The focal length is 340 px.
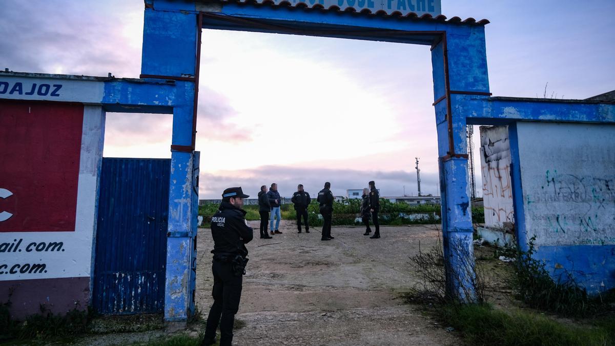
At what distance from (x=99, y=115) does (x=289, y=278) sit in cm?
454

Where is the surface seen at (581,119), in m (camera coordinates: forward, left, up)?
(6.12, -4.98, 0.98)

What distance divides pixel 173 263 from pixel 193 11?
12.7ft

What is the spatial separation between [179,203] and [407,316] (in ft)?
12.2

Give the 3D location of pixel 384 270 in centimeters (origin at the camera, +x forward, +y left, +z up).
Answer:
(762, -174, -220)

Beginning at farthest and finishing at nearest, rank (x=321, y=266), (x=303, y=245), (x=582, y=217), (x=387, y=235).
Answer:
1. (x=387, y=235)
2. (x=303, y=245)
3. (x=321, y=266)
4. (x=582, y=217)

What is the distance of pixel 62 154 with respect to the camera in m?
4.81

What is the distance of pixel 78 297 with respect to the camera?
466cm

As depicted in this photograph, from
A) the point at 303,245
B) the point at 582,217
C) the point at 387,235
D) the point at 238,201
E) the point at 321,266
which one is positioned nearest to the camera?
the point at 238,201

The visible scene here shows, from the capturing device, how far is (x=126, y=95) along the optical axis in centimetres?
496

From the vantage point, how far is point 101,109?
4.98 metres

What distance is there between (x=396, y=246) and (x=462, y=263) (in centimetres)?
516

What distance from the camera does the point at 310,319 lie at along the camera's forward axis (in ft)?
15.8

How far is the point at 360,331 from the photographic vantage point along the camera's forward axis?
174 inches

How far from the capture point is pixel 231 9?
5.45 metres

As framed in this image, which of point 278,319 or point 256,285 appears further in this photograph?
point 256,285

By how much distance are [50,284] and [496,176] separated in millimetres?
10199

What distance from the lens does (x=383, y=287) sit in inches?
251

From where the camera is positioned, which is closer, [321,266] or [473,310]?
[473,310]

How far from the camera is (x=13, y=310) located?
4500 mm

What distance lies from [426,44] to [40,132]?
646 cm

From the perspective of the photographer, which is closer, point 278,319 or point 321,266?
point 278,319

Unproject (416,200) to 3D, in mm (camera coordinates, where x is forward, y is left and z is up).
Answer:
(58969, -19027, -4746)
